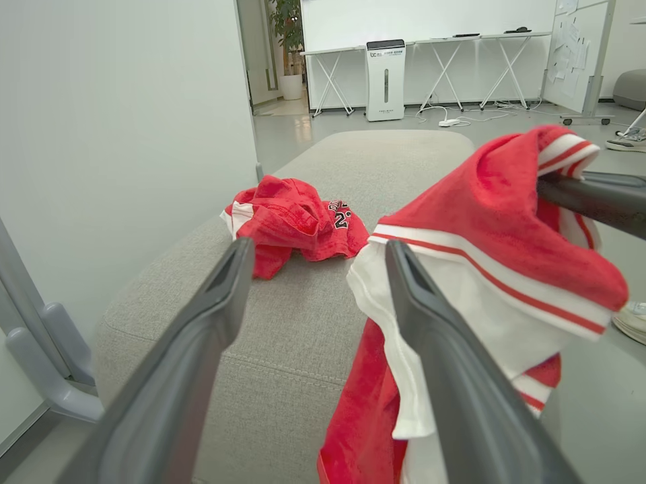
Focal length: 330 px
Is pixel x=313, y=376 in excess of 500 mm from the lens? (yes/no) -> no
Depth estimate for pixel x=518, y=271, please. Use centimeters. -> about 15 cm
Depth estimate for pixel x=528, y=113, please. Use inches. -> about 115 in
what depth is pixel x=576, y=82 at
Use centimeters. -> about 238 cm
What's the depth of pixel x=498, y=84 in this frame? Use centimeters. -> about 312 cm
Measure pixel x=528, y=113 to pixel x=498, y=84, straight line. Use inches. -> about 17 in
